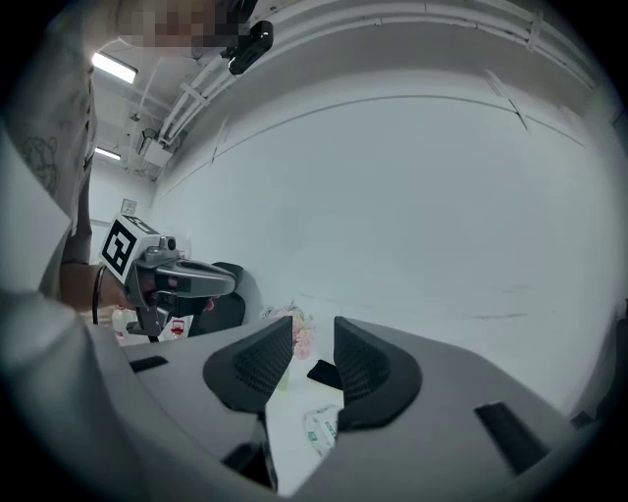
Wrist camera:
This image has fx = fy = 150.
depth from camera for the spot at pixel (439, 286)
Roughly is fine.

~17 inches

I need to know if the spot at pixel (339, 276) is closer than 31 inches to the camera.

Yes

Compute the depth of the spot at pixel (370, 155) in camera coordinates. Roughly is fine.

~22 inches

Camera distance of the spot at pixel (194, 137)? Roughly is fine.

~66 inches

Which has the lower depth value, the spot at pixel (425, 245) or the spot at pixel (265, 141)?

The spot at pixel (425, 245)

The spot at pixel (190, 220) to the spot at pixel (339, 276), how far? Roughly is fine.

~60 inches

